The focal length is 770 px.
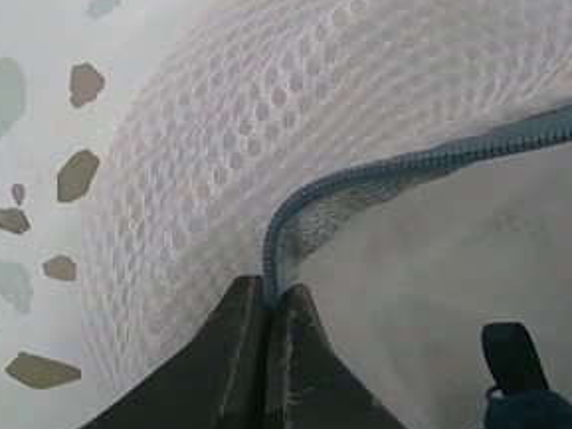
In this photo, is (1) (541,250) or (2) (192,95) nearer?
(2) (192,95)

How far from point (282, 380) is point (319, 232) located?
0.053 m

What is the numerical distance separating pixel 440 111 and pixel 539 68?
0.019 metres

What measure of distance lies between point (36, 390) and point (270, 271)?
0.269 ft

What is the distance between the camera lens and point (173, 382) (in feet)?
0.313

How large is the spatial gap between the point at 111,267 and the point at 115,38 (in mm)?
64

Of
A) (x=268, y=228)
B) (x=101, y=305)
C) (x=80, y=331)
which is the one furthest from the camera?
(x=80, y=331)

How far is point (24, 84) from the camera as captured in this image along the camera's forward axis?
0.190 metres

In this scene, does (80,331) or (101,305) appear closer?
(101,305)

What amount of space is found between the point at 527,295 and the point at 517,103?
0.258ft

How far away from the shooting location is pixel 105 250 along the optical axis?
163 mm

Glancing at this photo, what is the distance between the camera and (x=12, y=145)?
7.43 inches

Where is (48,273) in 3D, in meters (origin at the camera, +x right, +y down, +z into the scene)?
(-0.057, 0.014, 0.189)

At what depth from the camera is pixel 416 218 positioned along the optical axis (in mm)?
195

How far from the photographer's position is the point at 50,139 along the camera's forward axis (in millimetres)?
190

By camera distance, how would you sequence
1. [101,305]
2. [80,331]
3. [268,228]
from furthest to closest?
[80,331] → [101,305] → [268,228]

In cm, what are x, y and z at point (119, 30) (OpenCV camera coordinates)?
(-4.2, -4.6, 19.3)

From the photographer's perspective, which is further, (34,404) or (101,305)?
(34,404)

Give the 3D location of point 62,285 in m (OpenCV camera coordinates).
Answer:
(-0.054, 0.017, 0.189)

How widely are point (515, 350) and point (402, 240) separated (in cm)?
4.0

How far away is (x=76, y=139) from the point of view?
0.191 metres

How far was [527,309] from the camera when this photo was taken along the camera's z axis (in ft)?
0.648

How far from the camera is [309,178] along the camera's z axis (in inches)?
5.47
